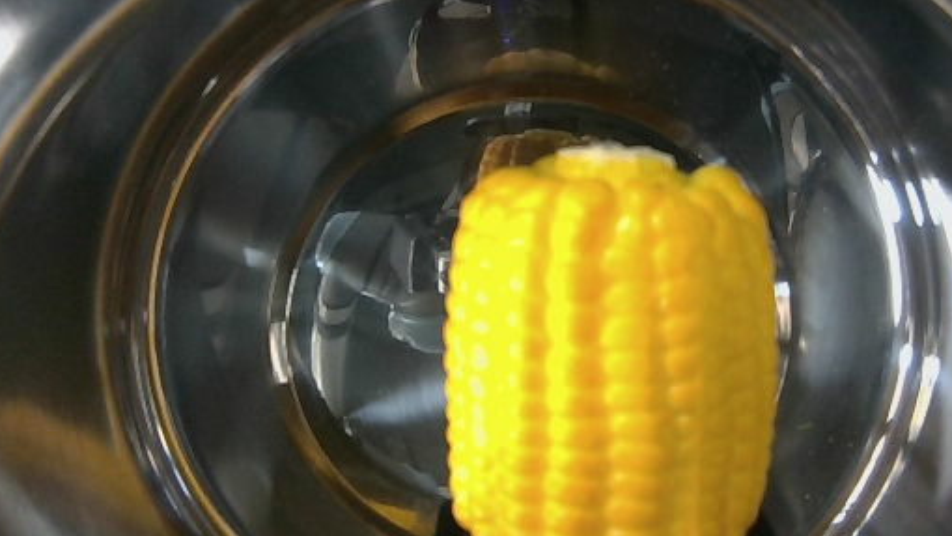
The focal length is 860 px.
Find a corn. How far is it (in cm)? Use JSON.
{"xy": [613, 350], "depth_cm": 12.5}
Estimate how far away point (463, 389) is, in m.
0.134
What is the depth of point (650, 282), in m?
0.124
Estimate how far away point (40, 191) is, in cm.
15.1
